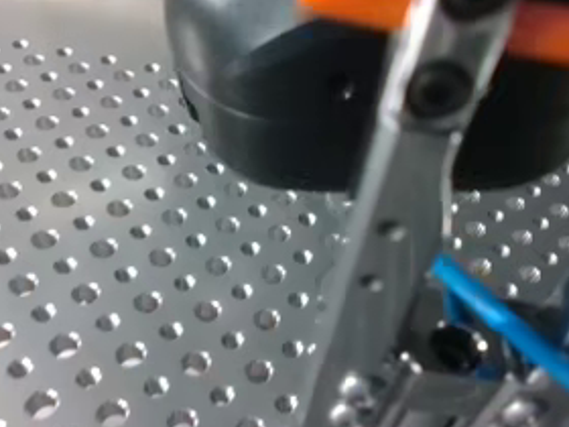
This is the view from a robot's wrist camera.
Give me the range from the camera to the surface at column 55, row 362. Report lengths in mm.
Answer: 192 mm.
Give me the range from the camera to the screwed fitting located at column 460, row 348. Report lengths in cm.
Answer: 6.9 cm.
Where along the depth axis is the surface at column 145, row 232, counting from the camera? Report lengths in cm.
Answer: 23.3 cm.
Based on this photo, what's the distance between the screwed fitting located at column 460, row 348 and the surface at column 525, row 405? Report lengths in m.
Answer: 0.010 m.
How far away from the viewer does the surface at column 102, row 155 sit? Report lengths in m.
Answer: 0.254 m.
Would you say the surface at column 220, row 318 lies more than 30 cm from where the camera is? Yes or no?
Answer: No.
